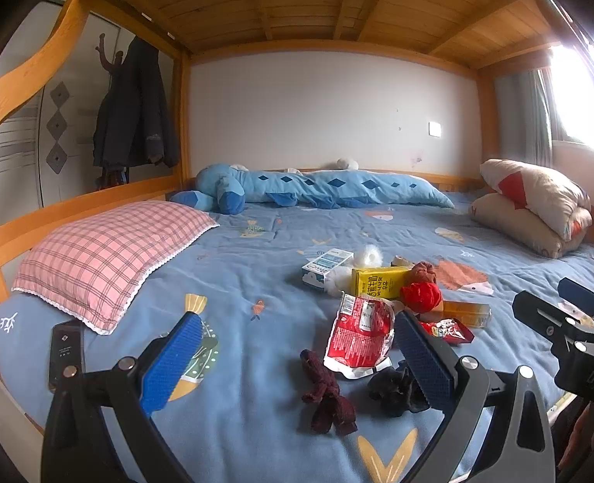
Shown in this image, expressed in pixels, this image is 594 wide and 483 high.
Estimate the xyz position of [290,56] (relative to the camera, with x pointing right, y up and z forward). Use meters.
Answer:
(-0.043, 1.093, 1.092)

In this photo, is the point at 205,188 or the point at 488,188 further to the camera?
the point at 488,188

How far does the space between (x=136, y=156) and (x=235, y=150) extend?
0.58 metres

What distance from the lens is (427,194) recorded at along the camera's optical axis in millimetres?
1120

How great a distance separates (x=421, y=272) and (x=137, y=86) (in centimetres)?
132.9

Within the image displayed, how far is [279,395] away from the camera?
0.21 m

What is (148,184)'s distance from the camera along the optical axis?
2.991 ft

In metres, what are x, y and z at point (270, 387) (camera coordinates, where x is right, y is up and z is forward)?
(-0.029, -0.158, 0.223)

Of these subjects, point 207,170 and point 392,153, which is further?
point 392,153

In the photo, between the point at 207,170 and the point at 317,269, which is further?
the point at 207,170

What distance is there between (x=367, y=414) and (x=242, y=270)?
392 mm

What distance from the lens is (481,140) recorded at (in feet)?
3.95

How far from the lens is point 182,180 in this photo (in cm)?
122.4

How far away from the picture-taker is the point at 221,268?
1.667 ft

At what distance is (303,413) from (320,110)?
54.10 inches

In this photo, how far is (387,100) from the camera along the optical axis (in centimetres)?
117.5

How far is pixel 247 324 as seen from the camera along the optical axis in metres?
0.33
